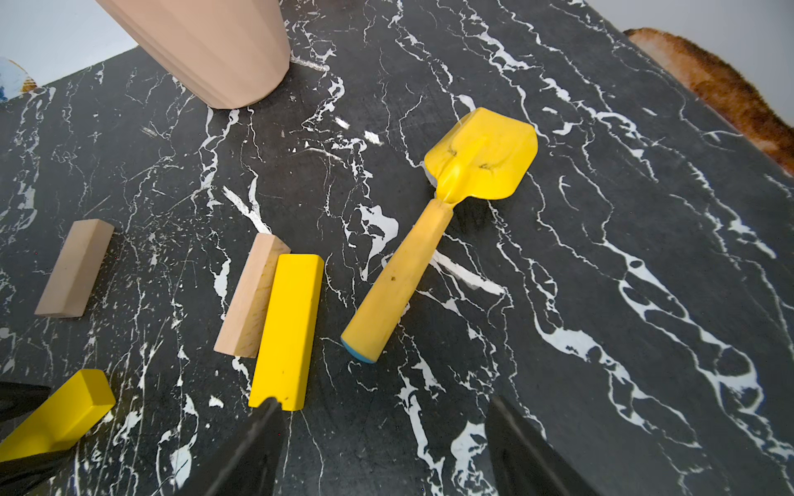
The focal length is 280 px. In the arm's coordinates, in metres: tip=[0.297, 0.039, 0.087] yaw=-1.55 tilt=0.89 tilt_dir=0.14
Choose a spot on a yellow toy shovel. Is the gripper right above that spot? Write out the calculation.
Yellow toy shovel: at (478, 162)
Going straight down, the gripper lands at: (407, 399)
Offset right in the image ≈ 0.052 m
Offset up in the image ≈ 0.131 m
Image right, in the arm's axes = (cos(yaw), sin(yaw)) = (cos(-1.55), sin(-1.55)) = (0.021, -1.000)
Image up, in the arm's axes = (-sin(yaw), cos(yaw)) = (1.000, 0.021)
Move = offset right · image right + offset up · image up = 0.052 · (0.021, -1.000) + 0.131 · (1.000, 0.021) = (0.132, -0.049) m
New position = tip + move = (0.297, 0.039) + (0.132, -0.049) = (0.429, -0.010) m
Distance to move = √(0.132² + (-0.049)²) = 0.141 m
Lined up (within 0.02 m)? 0.141 ≥ 0.02, so no
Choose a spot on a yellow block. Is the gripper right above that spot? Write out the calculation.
Yellow block: at (288, 336)
Going straight down, the gripper lands at: (407, 399)
Offset right in the image ≈ -0.073 m
Offset up in the image ≈ 0.033 m
Image right, in the arm's axes = (cos(yaw), sin(yaw)) = (cos(-1.55), sin(-1.55)) = (0.021, -1.000)
Image up, in the arm's axes = (-sin(yaw), cos(yaw)) = (1.000, 0.021)
Move = offset right · image right + offset up · image up = -0.073 · (0.021, -1.000) + 0.033 · (1.000, 0.021) = (0.031, 0.074) m
New position = tip + move = (0.297, 0.039) + (0.031, 0.074) = (0.328, 0.113) m
Distance to move = √(0.031² + 0.074²) = 0.080 m
Lined up (within 0.02 m)? 0.080 ≥ 0.02, so no
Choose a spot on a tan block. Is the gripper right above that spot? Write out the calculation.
Tan block: at (238, 342)
Going straight down, the gripper lands at: (407, 399)
Offset right in the image ≈ -0.101 m
Offset up in the image ≈ 0.029 m
Image right, in the arm's axes = (cos(yaw), sin(yaw)) = (cos(-1.55), sin(-1.55)) = (0.021, -1.000)
Image up, in the arm's axes = (-sin(yaw), cos(yaw)) = (1.000, 0.021)
Move = offset right · image right + offset up · image up = -0.101 · (0.021, -1.000) + 0.029 · (1.000, 0.021) = (0.027, 0.102) m
New position = tip + move = (0.297, 0.039) + (0.027, 0.102) = (0.324, 0.141) m
Distance to move = √(0.027² + 0.102²) = 0.106 m
Lined up (within 0.02 m)? 0.106 ≥ 0.02, so no
